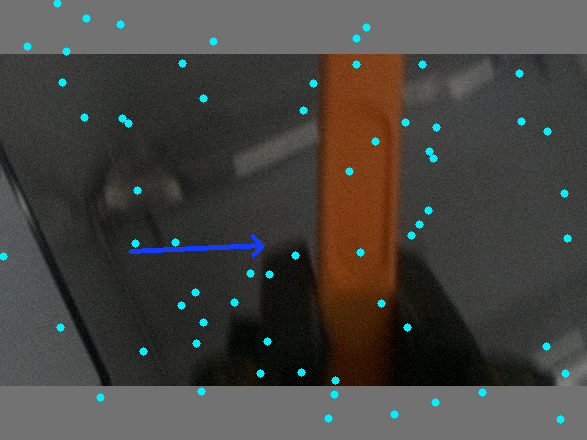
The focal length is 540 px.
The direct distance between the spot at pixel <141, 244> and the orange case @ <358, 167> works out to 0.140 m.
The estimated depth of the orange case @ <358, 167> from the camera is 0.086 m.
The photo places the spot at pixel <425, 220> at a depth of 0.228 m.
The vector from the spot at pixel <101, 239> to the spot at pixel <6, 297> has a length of 0.040 m.
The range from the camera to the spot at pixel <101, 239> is 0.205 m.
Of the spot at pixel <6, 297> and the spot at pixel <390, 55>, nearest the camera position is the spot at pixel <390, 55>.
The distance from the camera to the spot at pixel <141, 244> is 0.207 m.
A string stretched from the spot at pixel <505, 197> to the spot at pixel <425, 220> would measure 0.039 m.
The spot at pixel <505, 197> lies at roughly 0.236 m from the camera.
